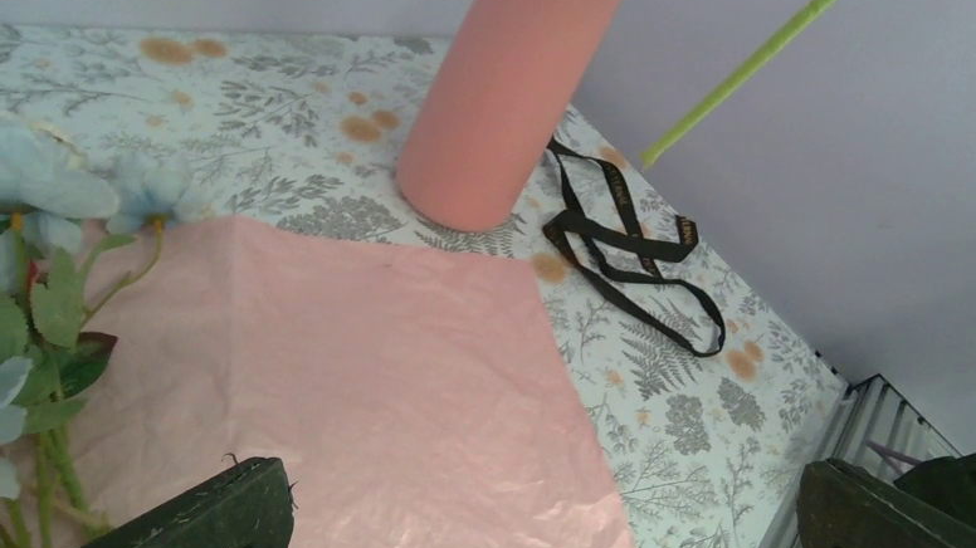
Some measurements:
[request] how far do my fingers have to go to hit the salmon-pink vase at (531,32), each way
Give it in inches. Answer in a sentence.
[reply] The fingertips need to go 0.4 in to the left, 3.0 in up and 14.3 in forward.
[request] You're trying to reach the fuzzy green stem at (127,279). Move left or right? Answer in a sentence.
[reply] Pretty sure it's left.
[request] Need the left-right offset of the leaf at (57,295) wrt the fingertips. Give it in inches. Tell me briefly.
[reply] Roughly 9.7 in to the left.
[request] If we only count the gripper's forward direction, how far is the leaf at (57,295) from the fingertips? Give it in inches. Answer in a sentence.
[reply] It's 6.7 in.
